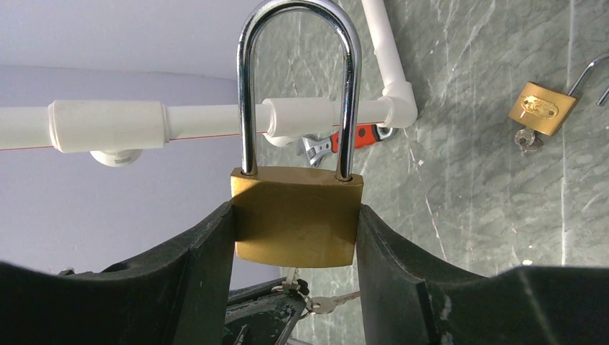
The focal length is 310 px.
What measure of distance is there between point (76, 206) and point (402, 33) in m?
0.700

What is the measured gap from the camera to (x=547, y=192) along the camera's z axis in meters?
0.252

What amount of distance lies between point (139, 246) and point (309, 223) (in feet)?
2.182

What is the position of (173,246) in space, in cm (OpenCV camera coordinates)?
(-4.0, 2.2, 9.0)

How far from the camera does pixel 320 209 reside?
13.4cm

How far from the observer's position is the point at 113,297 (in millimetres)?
51

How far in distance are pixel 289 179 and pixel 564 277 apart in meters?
0.106

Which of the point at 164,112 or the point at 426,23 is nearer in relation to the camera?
the point at 164,112

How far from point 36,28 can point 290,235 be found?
2.520 ft

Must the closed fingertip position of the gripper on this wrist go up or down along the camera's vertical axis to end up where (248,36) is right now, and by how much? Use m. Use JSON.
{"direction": "up", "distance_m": 0.069}

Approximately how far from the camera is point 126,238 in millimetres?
666

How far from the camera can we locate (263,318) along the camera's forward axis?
176mm

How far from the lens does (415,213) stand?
0.375 meters

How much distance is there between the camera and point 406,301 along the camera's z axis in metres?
0.066

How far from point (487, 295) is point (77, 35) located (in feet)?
2.760

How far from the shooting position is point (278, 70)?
676 millimetres

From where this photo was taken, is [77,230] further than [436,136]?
Yes

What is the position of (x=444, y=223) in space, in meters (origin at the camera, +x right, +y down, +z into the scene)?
(0.147, 0.058, 0.339)

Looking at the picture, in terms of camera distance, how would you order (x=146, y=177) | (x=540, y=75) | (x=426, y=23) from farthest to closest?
1. (x=146, y=177)
2. (x=426, y=23)
3. (x=540, y=75)

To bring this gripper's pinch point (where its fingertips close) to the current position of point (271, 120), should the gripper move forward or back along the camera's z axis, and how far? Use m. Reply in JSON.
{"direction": "forward", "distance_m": 0.111}

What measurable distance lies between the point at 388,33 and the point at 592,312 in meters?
0.384

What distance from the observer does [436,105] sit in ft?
1.105

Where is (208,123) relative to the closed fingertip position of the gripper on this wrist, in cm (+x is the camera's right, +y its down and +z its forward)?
(-7.1, -5.5, 8.5)

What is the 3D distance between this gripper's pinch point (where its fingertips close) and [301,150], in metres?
0.444

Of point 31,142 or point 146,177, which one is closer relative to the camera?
point 31,142

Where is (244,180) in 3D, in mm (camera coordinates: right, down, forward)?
(-28, 4, 132)

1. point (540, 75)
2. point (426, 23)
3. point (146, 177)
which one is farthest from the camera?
point (146, 177)
